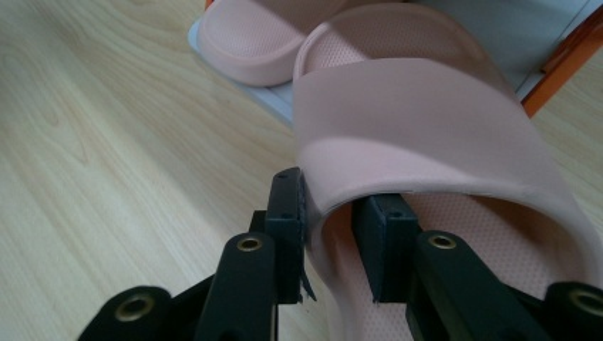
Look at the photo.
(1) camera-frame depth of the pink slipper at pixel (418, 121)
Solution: 9.6cm
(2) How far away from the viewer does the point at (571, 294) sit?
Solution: 5.6cm
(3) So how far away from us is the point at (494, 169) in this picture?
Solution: 8.3cm
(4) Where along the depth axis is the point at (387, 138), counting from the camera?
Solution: 9.3cm
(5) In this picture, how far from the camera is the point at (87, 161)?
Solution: 23.1cm
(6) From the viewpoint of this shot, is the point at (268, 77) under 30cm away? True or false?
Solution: True
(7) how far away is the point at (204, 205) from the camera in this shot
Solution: 21.1cm
